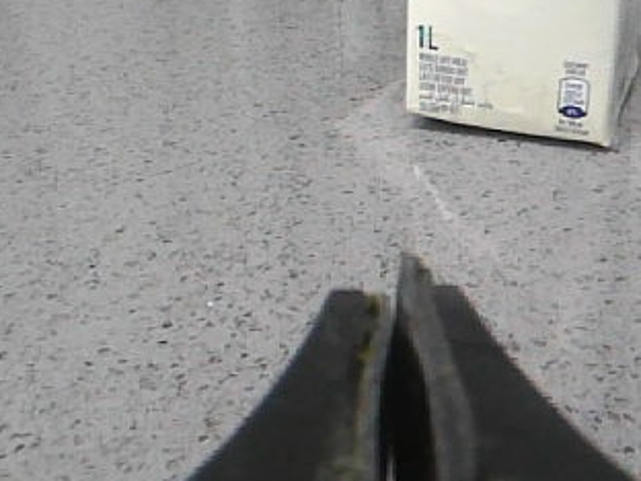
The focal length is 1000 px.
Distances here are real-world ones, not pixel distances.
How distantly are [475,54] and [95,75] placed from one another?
0.18m

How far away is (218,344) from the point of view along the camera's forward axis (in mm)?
261

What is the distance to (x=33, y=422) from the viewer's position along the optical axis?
0.24 metres

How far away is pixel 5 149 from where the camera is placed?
37.2 centimetres

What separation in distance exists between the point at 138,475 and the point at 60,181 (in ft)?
0.48

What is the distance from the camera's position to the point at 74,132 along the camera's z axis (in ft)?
1.25

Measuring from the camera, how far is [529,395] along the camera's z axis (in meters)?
0.09

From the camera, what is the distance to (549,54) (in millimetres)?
323

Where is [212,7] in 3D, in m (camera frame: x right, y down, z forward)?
(-0.055, -0.117, 0.503)

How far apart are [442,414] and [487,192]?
0.771ft

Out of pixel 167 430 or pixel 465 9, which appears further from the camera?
pixel 465 9

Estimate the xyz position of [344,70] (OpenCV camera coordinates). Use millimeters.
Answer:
(10, -71, 418)

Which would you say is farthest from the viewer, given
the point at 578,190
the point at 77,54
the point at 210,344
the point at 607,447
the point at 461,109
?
the point at 77,54

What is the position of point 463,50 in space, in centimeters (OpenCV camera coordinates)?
(4.8, -6.4, 33.6)

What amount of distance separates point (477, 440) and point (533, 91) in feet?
0.87

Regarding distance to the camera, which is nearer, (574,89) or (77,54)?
(574,89)

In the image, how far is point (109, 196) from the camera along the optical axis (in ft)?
1.10

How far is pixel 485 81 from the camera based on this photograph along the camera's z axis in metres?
0.34

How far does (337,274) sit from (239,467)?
0.675 ft

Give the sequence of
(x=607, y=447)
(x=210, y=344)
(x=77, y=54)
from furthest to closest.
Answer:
(x=77, y=54) → (x=210, y=344) → (x=607, y=447)

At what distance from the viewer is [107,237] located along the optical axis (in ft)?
1.02

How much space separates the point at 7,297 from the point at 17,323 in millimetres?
14

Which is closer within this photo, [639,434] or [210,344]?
[639,434]
